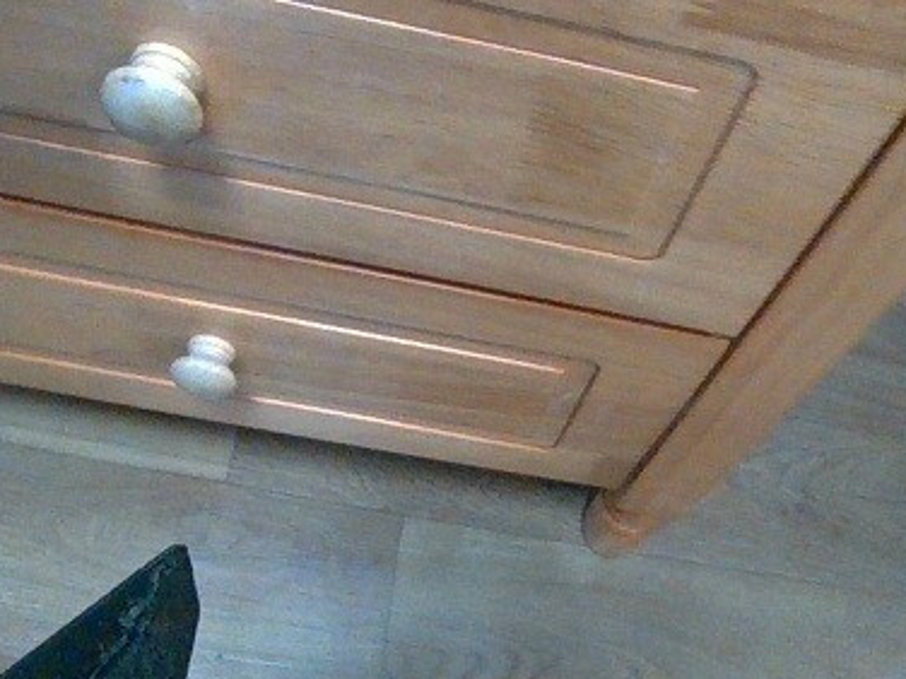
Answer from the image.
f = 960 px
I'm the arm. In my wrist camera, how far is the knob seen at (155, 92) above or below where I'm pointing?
up by 9 millimeters
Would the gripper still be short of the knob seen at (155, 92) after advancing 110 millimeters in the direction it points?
yes
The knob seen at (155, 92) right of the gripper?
no
